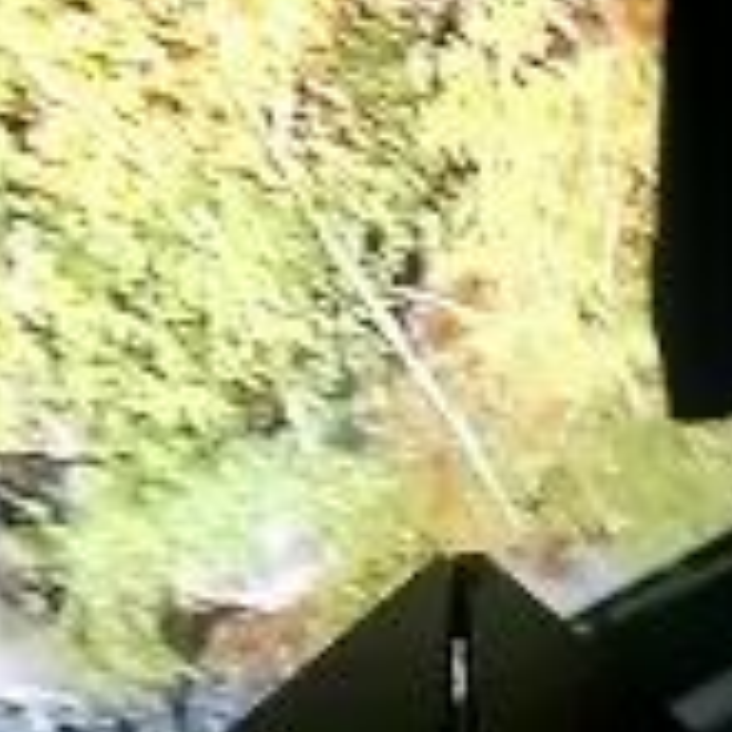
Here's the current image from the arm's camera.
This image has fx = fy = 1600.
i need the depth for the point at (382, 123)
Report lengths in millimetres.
Approx. 299 mm.
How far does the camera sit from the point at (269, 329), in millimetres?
Approx. 304 mm.
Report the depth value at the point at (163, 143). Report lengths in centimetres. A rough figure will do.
Approx. 29 cm.
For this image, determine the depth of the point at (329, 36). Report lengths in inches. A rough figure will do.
Approx. 12 in.
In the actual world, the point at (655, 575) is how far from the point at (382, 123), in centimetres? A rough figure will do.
Approx. 12 cm.
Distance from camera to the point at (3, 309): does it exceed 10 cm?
Yes.
